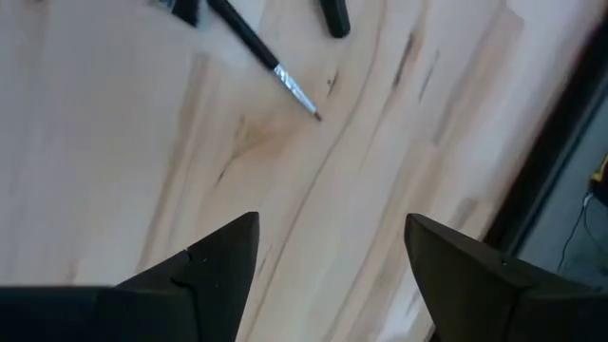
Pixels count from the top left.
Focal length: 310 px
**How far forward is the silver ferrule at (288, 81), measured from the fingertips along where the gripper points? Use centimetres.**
Depth-wise, along the approach, the silver ferrule at (288, 81) lies in front of the fingers by 6 centimetres.

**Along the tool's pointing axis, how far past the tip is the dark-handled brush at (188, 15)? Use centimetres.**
The dark-handled brush at (188, 15) lies ahead of the gripper tips, along the gripper axis, by 4 centimetres.

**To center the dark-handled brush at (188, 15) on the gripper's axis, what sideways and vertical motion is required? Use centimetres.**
The in-plane displacement from the gripper axis to the dark-handled brush at (188, 15) amounts to 6 centimetres to the left and 7 centimetres up.

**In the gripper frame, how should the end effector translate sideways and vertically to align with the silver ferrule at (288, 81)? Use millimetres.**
To center the silver ferrule at (288, 81) on the tool axis, the gripper moves 18 millimetres to the left and 45 millimetres up.

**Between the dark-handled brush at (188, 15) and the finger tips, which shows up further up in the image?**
In the image, the dark-handled brush at (188, 15) appears further up.

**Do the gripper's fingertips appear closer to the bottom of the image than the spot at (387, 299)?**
No.

